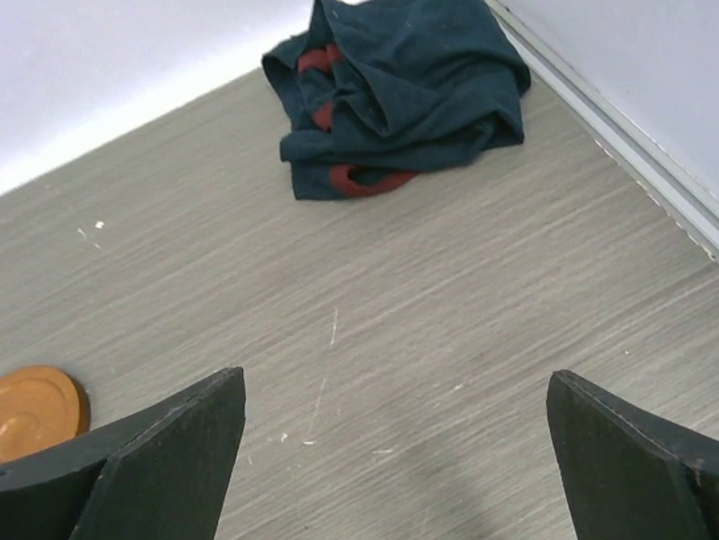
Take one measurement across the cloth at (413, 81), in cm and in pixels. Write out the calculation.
Real size: about 21.3 cm
Edges: (284, 108), (523, 60)
Apparent size = sqrt((523 - 284)^2 + (108 - 60)^2) = 244 px
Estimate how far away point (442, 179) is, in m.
0.402
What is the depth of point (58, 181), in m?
0.498
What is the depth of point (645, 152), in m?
0.409
